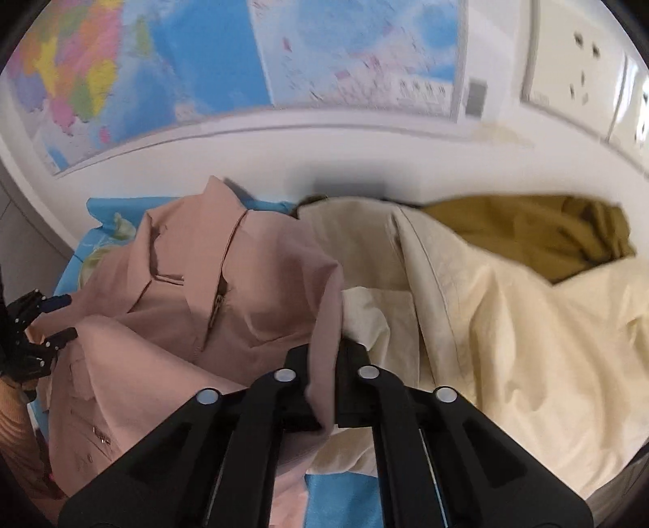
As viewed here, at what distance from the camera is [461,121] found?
0.107 m

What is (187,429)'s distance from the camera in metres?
0.052

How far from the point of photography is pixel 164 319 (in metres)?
0.188

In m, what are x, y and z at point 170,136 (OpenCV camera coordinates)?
(-0.142, -0.116, 0.170)

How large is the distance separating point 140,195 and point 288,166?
0.841ft

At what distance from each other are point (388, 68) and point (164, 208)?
26.0 centimetres

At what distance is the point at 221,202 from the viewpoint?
0.614 feet

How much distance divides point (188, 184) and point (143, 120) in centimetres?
8.9

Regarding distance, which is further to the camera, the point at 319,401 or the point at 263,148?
the point at 263,148

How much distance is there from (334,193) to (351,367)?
5.43 inches

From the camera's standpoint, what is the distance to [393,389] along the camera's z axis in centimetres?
7.0

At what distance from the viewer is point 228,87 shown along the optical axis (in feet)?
0.406

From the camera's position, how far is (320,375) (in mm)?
81

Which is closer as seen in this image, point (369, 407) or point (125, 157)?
point (369, 407)

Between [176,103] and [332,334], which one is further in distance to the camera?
[176,103]

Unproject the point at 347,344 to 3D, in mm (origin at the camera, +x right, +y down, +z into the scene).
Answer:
(8, 33, 99)

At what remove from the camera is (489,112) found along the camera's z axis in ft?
0.311
